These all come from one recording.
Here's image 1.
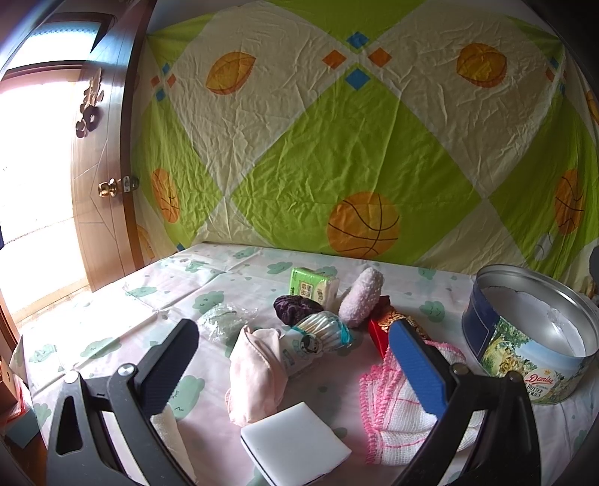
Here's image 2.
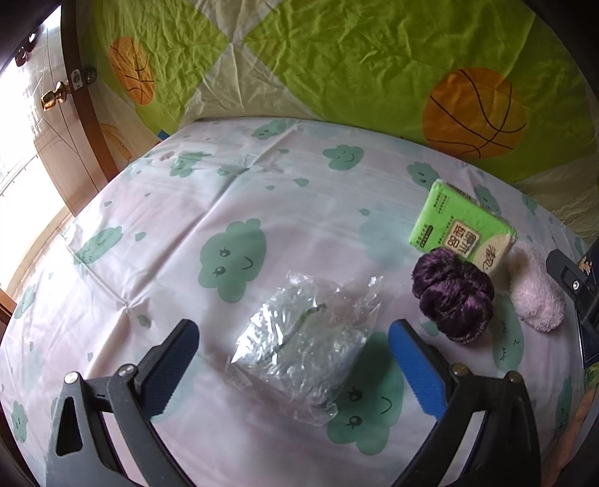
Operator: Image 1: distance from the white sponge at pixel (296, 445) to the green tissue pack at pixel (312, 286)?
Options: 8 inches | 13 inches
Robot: 8 inches
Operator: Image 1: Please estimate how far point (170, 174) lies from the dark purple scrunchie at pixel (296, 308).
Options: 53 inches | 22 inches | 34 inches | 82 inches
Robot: 22 inches
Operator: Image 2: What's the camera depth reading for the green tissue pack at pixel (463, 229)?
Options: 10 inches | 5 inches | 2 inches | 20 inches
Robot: 5 inches
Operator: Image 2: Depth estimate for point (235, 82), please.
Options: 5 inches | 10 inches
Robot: 10 inches
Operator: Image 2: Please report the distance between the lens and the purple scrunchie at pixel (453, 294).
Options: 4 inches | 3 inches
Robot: 4 inches
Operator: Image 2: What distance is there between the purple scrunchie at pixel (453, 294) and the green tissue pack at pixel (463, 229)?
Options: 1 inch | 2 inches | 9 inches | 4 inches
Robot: 2 inches
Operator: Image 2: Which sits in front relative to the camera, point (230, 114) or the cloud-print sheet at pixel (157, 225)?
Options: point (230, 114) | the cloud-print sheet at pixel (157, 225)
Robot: the cloud-print sheet at pixel (157, 225)
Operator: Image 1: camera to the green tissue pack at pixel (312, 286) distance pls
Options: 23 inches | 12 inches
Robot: 12 inches
